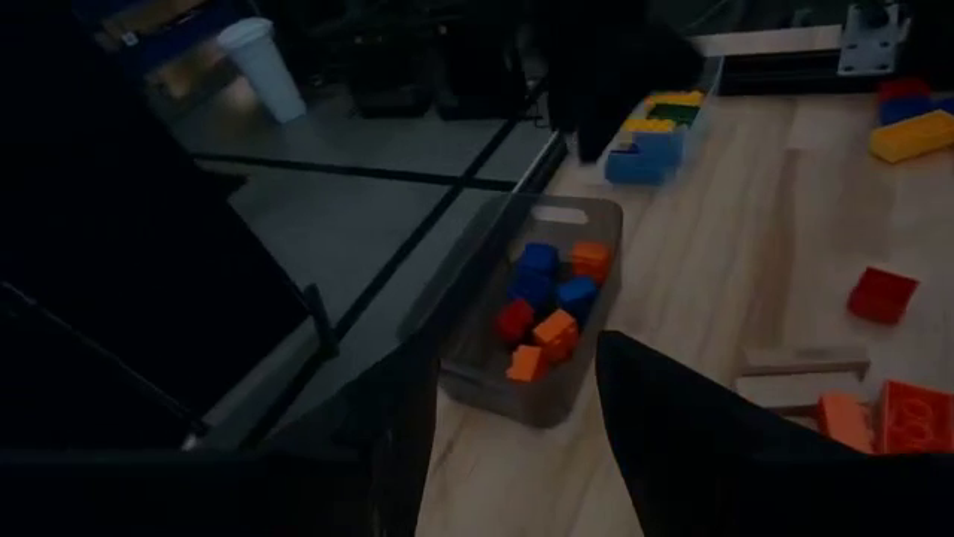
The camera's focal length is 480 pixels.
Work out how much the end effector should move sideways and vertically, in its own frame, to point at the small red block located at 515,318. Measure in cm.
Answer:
The sideways and vertical offset from the gripper's axis to the small red block located at 515,318 is 1.9 cm to the right and 12.6 cm down.
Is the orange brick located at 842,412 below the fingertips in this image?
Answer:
Yes.
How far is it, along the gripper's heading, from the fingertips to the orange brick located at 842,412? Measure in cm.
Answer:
Approx. 15.4 cm.
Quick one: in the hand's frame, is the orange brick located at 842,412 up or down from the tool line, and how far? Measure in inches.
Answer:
The up/down offset of the orange brick located at 842,412 from the tool axis, in the gripper frame, is 5.0 in down.
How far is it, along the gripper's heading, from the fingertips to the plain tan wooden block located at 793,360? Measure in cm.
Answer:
Approx. 20.1 cm.
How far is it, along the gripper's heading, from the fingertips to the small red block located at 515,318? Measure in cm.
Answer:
Approx. 28.7 cm.
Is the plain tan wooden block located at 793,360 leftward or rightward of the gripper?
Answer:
Right, no doubt.
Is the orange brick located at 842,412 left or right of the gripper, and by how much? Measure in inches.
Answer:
8.5 in to the right to line up with the orange brick located at 842,412.
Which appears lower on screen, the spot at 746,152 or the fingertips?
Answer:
The fingertips are lower in the image.
